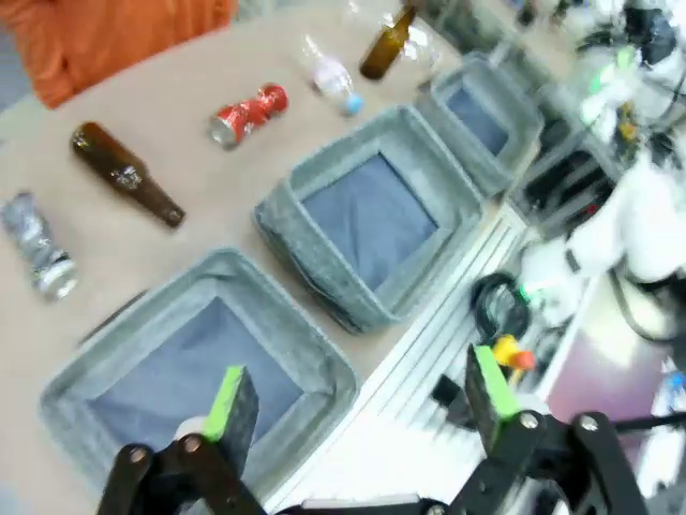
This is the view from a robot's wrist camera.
point column 385, row 433 distance from viewpoint (cm)	63
range to point column 283, row 406 (cm)	43
depth to point column 215, row 209 (cm)	49
point column 167, row 330–point column 283, row 406 distance (cm)	16
farther object (point column 223, row 214 | point column 34, row 460)	point column 223, row 214
point column 167, row 330 camera range (cm)	41
